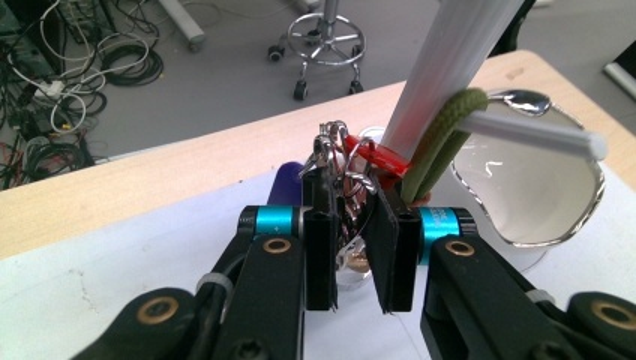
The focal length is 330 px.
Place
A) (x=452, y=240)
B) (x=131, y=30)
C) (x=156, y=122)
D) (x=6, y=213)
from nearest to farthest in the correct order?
1. (x=452, y=240)
2. (x=6, y=213)
3. (x=156, y=122)
4. (x=131, y=30)

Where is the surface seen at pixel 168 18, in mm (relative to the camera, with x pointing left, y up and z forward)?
(668, 721, 1444)

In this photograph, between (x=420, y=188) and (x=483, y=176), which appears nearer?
(x=420, y=188)

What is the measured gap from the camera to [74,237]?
26.7cm

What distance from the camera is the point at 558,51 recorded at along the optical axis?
1592 millimetres

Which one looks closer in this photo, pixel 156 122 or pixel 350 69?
pixel 156 122

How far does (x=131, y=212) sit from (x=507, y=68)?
1.766ft

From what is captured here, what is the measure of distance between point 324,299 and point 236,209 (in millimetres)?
225

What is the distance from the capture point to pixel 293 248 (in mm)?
70

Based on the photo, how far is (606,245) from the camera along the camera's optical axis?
1.057 feet

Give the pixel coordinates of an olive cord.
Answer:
[438, 138]

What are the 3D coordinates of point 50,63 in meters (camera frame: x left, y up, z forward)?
(0.961, 0.417, 1.159)

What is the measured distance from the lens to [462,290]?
58 mm

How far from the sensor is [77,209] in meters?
0.299

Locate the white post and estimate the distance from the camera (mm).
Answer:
(450, 60), 103 mm

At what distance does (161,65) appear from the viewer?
127.9cm

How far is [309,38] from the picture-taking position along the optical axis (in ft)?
4.380

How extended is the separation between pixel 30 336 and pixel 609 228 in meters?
0.517

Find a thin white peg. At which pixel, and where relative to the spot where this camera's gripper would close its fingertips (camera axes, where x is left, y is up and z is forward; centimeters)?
(537, 131), offset (-5.3, 2.1, -2.2)

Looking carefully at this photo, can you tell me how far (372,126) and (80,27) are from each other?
4.495 feet
